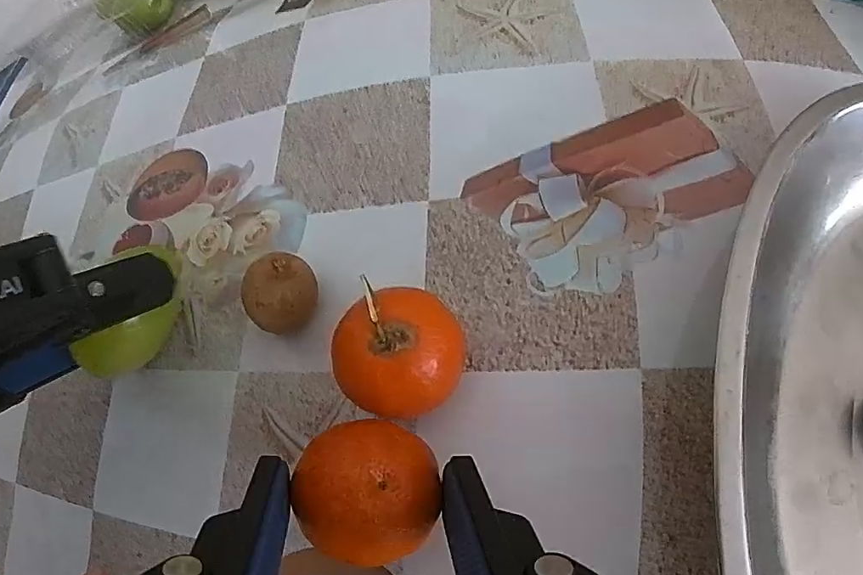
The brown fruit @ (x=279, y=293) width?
2.6cm
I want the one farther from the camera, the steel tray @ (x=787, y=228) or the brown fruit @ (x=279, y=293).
The brown fruit
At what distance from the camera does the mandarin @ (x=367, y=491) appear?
11.2cm
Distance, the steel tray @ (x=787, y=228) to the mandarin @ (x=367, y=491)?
13.3cm
